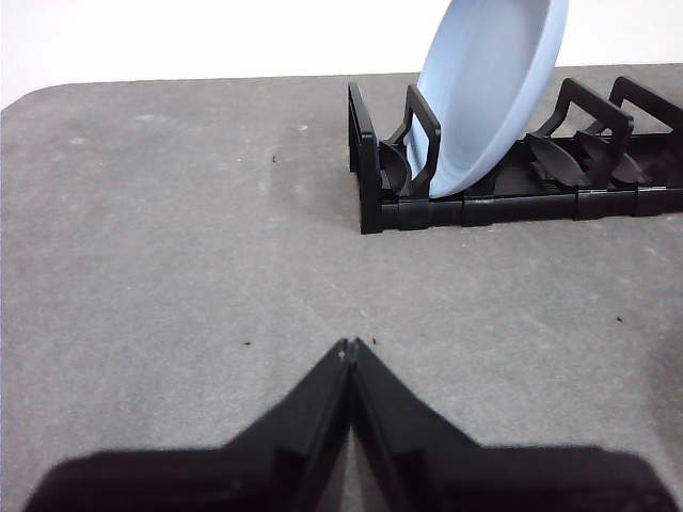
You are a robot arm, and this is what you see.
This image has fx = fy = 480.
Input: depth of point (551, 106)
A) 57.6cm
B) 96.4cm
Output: A
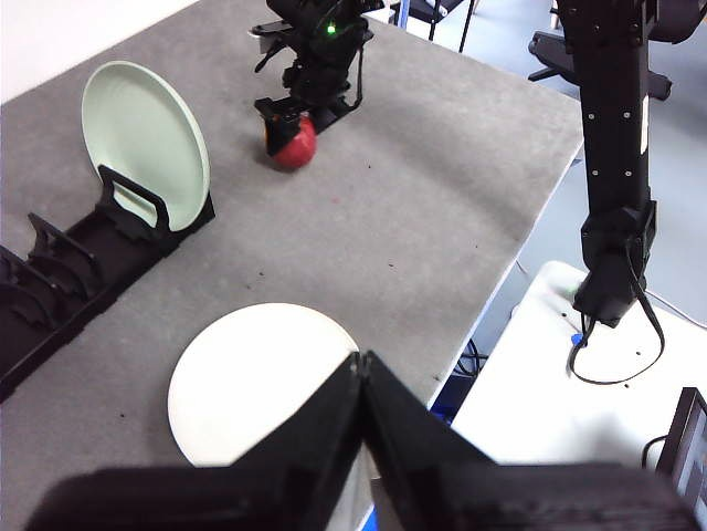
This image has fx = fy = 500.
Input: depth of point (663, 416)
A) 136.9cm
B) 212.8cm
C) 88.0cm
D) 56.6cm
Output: D
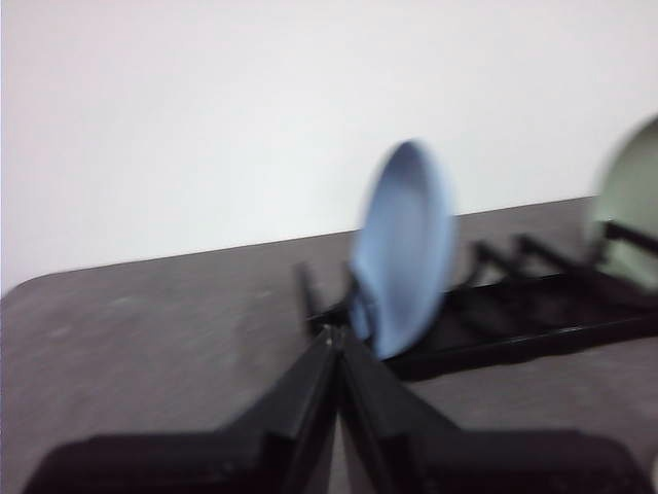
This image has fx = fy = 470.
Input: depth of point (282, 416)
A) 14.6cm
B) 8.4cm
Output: B
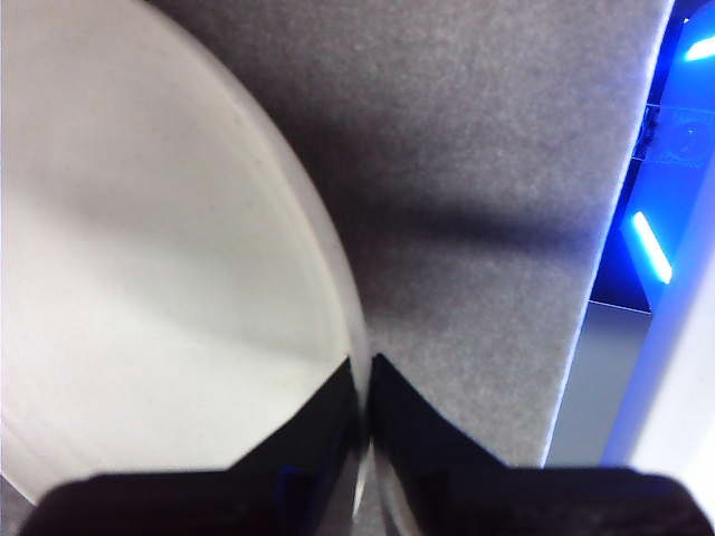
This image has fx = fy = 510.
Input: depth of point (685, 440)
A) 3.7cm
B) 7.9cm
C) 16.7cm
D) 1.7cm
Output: C
